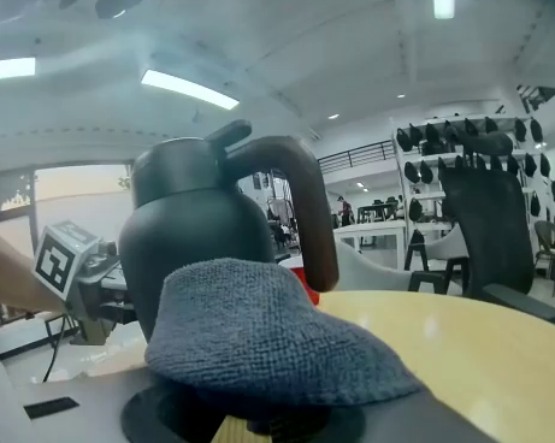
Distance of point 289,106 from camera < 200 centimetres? No
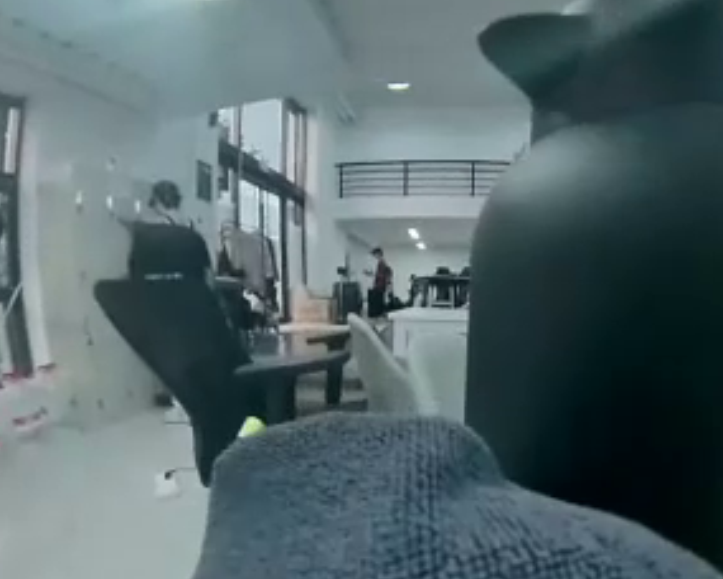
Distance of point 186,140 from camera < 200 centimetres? No
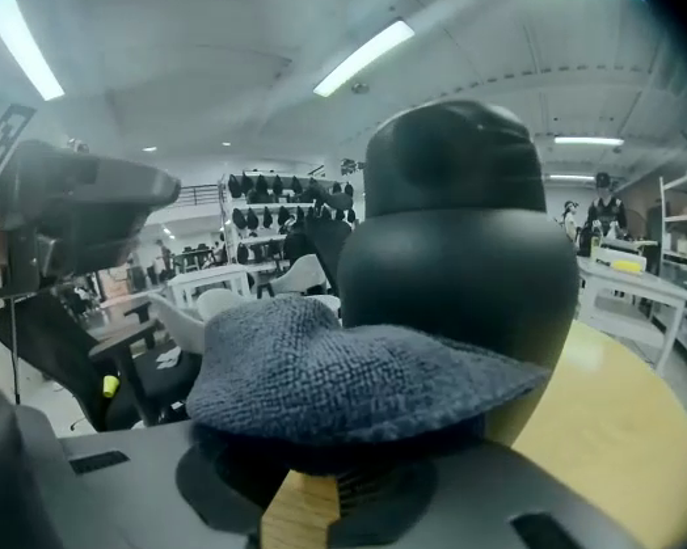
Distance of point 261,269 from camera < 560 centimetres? Yes
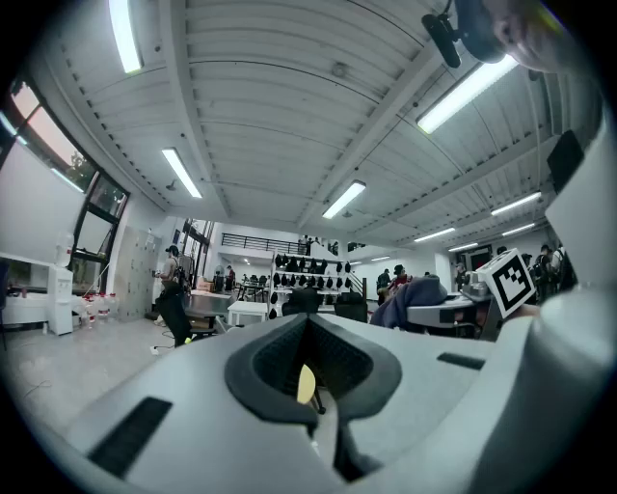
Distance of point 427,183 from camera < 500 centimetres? Yes
